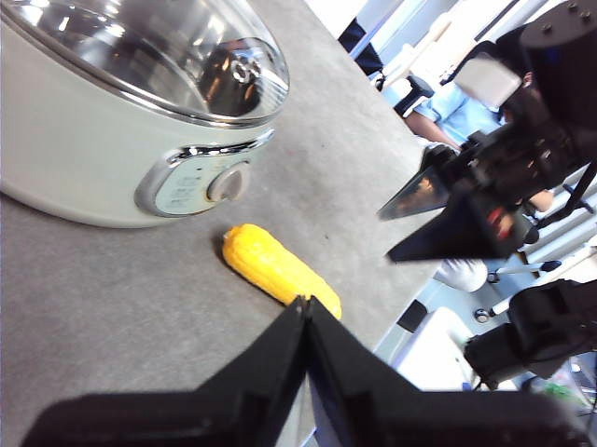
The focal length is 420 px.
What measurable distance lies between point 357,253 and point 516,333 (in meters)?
0.201

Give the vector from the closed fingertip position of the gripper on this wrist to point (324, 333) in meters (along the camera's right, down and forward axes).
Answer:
(0.003, -0.003, -0.022)

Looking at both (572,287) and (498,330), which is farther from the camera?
(498,330)

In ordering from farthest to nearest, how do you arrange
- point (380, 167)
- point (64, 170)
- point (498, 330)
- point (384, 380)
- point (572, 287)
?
1. point (380, 167)
2. point (498, 330)
3. point (572, 287)
4. point (64, 170)
5. point (384, 380)

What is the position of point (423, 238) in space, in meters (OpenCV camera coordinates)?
(0.086, 0.011, 0.309)

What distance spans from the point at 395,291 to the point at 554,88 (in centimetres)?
32.4

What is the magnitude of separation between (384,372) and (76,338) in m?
0.251

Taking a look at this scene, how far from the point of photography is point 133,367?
0.930ft

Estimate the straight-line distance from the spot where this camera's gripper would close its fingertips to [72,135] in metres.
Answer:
0.190

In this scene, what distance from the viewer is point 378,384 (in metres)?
0.080

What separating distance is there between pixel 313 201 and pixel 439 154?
0.207 metres

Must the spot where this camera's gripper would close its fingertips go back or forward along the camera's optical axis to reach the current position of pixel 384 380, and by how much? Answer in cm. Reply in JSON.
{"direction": "back", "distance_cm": 4.2}

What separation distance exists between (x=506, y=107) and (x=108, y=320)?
307 millimetres

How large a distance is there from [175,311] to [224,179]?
11.0 cm

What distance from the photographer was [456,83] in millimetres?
316

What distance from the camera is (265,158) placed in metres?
0.519

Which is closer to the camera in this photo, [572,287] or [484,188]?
[484,188]

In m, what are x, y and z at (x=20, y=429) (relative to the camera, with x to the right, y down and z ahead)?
(-0.154, 0.111, 0.228)

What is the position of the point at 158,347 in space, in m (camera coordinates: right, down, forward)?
(-0.104, 0.088, 0.301)

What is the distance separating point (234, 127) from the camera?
279mm

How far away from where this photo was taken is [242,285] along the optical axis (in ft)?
1.251

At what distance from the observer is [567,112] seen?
264 mm

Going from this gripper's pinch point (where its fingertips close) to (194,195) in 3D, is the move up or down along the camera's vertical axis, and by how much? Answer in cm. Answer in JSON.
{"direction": "up", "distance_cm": 5.0}

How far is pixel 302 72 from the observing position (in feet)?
2.408

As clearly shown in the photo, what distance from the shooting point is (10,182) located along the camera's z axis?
26.5cm

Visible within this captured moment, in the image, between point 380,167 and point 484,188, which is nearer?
point 484,188

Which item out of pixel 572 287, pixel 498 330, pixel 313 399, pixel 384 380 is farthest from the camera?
pixel 498 330
